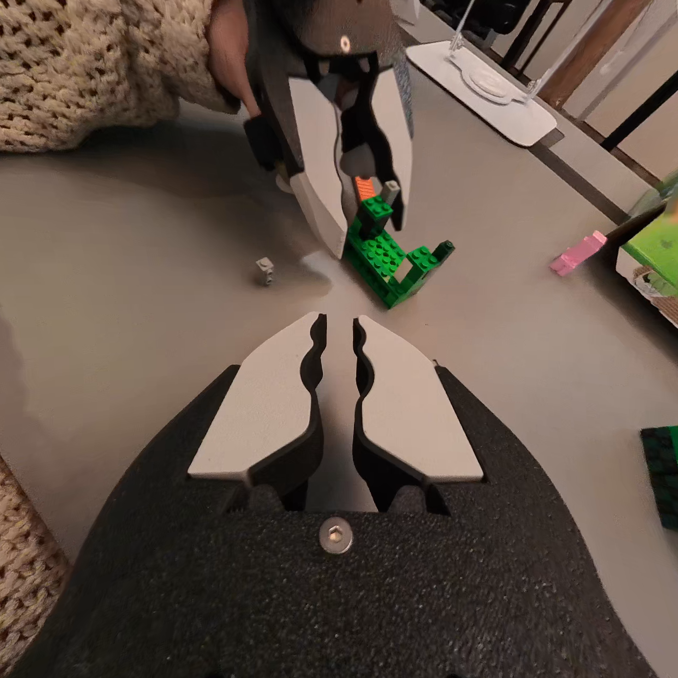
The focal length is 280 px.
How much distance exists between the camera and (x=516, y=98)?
43.1 centimetres

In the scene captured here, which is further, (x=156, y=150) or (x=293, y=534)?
(x=156, y=150)

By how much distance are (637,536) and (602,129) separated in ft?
13.077

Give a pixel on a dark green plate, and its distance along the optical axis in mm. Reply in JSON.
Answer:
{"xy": [660, 477], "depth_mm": 198}

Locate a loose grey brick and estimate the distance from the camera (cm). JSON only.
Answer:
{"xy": [266, 271], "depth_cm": 17.3}

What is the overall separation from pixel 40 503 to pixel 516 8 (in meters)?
2.849

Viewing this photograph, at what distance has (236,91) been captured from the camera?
6.72 inches

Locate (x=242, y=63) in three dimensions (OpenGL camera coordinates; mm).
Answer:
(-53, 152, -157)

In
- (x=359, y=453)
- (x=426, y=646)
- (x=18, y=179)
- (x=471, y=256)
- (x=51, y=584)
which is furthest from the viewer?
(x=471, y=256)

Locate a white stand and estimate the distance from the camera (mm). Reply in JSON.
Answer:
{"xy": [484, 95], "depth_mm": 401}

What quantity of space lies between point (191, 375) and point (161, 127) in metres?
0.203

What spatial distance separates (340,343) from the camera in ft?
0.601

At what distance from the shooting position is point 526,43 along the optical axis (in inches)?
55.93

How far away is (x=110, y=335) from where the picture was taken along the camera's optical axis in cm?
14.8

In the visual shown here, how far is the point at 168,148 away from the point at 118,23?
69 millimetres

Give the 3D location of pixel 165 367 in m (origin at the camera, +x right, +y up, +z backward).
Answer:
(-0.091, -0.015, -0.149)

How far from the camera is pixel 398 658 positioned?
0.123ft

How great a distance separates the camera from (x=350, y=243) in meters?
0.208

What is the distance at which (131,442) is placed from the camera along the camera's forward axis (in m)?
0.131

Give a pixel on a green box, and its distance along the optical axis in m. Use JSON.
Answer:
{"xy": [653, 242], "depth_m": 0.259}

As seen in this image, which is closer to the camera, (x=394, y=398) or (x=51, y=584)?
(x=394, y=398)
